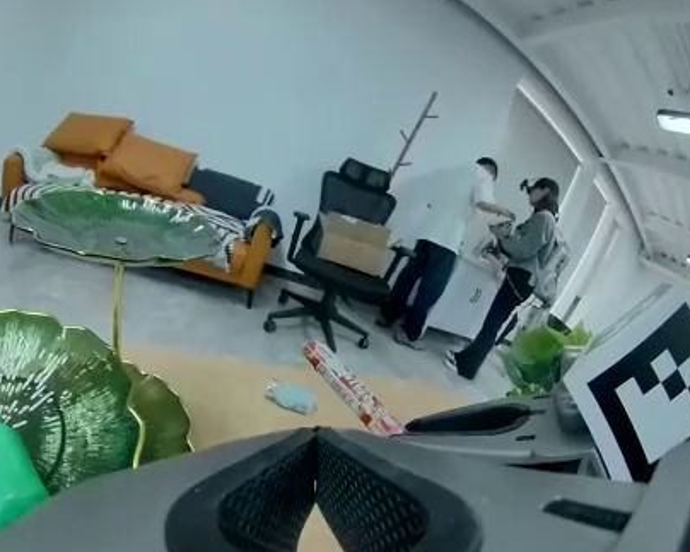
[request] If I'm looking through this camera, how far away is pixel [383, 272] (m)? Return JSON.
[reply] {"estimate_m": 1.482}
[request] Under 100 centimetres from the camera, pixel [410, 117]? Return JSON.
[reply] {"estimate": false}
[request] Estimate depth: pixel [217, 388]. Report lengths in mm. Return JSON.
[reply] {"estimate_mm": 356}
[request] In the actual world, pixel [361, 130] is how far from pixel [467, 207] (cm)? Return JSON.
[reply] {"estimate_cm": 92.1}
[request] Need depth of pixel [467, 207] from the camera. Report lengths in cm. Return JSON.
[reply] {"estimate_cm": 163.0}
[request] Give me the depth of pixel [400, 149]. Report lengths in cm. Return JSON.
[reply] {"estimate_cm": 191.1}
